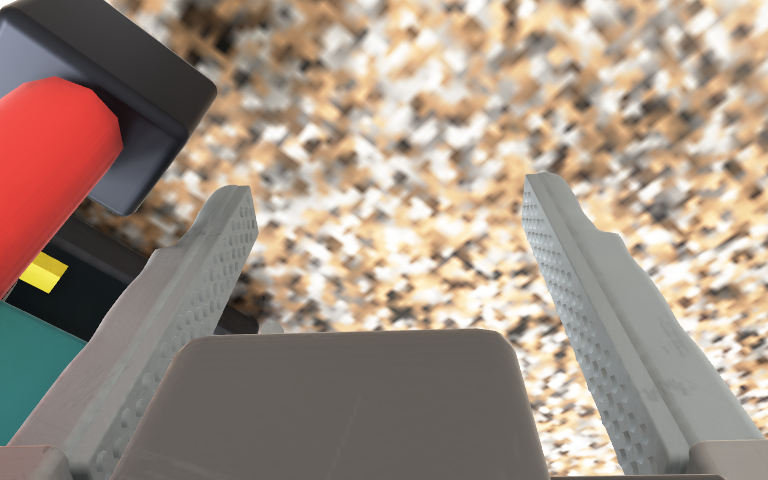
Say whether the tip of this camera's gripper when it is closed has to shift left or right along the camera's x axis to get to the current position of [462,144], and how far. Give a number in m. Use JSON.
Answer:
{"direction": "right", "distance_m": 0.024}

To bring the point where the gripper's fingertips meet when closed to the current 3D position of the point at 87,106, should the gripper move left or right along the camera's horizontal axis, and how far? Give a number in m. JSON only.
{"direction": "left", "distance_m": 0.058}

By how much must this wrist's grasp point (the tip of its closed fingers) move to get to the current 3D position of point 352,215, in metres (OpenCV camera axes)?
(-0.012, 0.002, 0.024)

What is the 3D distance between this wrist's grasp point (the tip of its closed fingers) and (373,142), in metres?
0.022

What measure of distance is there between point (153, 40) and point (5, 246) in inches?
2.70

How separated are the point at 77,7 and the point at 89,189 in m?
0.042

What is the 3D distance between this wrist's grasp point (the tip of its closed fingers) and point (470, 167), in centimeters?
3.3

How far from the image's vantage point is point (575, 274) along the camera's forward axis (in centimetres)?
11.5

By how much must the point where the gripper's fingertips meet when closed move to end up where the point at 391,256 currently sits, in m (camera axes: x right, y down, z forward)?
(0.002, 0.017, 0.035)

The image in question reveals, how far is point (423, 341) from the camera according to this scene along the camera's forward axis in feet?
0.160

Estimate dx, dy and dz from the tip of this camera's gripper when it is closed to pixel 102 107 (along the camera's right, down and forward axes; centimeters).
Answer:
(-5.7, -1.5, -5.9)

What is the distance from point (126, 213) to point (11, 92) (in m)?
0.033

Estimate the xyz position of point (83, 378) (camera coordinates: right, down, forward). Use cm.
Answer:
(-5.1, 2.3, 9.4)

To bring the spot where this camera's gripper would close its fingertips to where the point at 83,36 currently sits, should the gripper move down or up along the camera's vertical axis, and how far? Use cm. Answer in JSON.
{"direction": "up", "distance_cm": 3.0}

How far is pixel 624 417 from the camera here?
9.1cm

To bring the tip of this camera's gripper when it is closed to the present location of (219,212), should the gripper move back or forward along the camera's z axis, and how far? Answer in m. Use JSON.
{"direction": "back", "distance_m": 0.019}

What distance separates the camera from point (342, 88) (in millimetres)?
166

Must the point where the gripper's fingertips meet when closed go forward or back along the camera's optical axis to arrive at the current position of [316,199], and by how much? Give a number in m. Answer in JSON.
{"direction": "forward", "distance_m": 0.020}

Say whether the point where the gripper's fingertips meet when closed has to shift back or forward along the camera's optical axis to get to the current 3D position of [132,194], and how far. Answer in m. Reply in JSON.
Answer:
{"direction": "back", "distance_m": 0.045}

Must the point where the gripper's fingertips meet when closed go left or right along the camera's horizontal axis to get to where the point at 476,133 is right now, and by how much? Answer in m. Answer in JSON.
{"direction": "right", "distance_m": 0.028}
